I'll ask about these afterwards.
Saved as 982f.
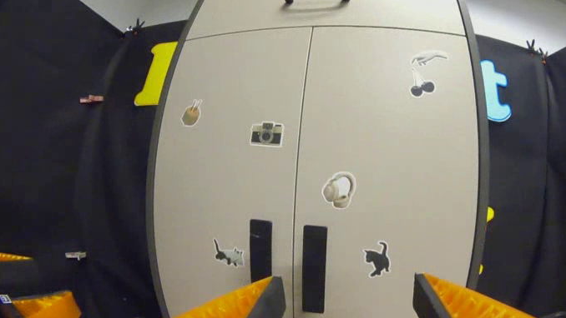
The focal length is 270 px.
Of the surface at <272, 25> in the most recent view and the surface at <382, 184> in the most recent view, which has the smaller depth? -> the surface at <382, 184> in the most recent view
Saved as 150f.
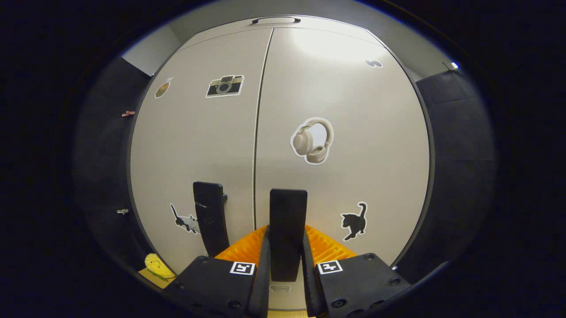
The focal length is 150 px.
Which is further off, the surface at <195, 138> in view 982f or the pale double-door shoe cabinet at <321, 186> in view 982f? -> the surface at <195, 138> in view 982f
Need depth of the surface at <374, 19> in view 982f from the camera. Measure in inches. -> 14.2 in
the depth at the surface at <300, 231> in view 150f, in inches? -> 4.2 in
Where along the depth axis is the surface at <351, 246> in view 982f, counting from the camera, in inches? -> 13.1 in
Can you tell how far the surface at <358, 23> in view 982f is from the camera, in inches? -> 14.4 in
